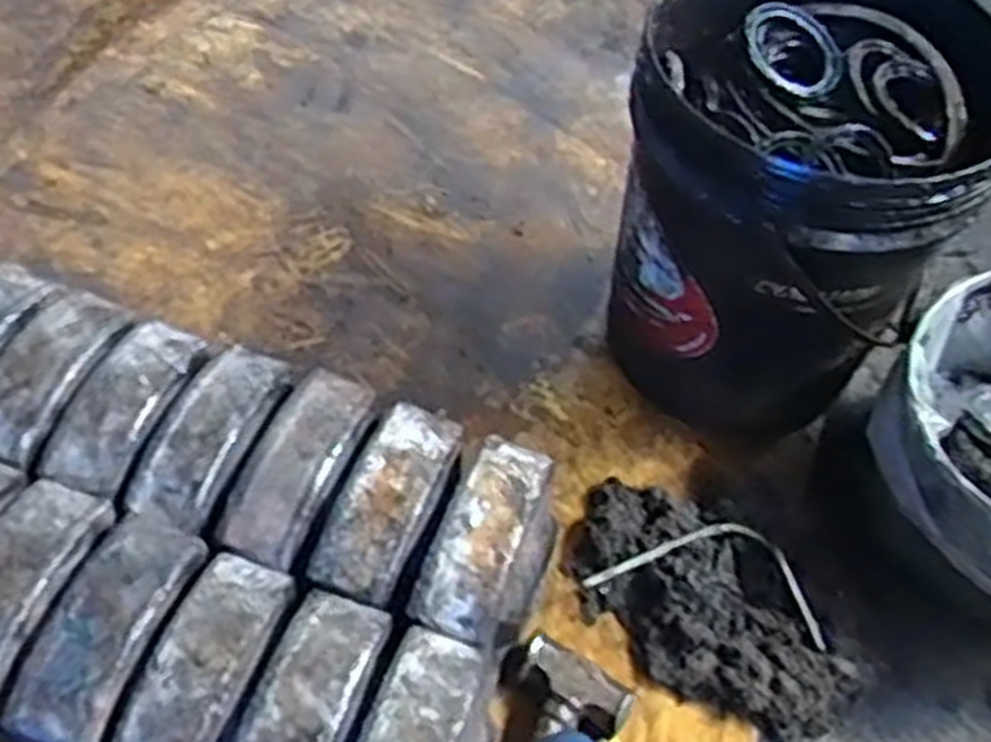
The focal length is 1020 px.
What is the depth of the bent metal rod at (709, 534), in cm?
91.8
